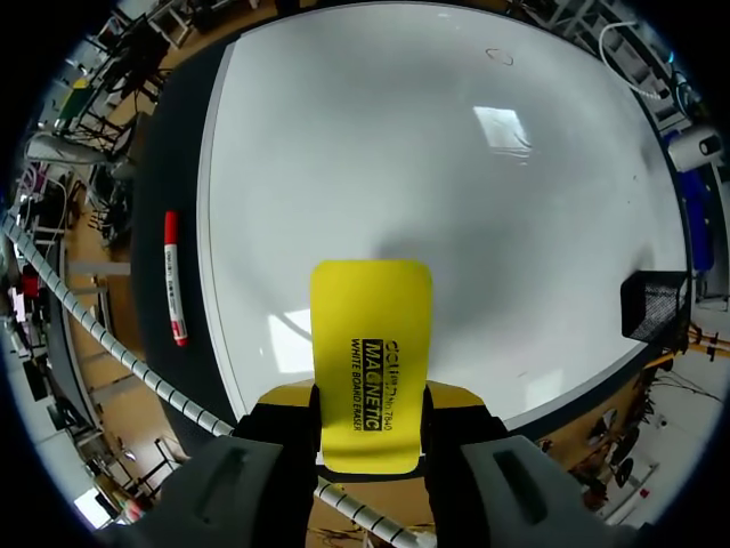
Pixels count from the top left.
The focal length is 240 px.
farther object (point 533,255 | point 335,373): point 533,255
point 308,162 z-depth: 0.181 metres
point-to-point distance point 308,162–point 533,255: 0.210 metres
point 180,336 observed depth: 0.186 metres
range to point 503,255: 0.177 metres
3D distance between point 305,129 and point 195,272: 0.172 metres
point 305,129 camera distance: 0.181 metres
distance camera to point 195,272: 0.193 metres
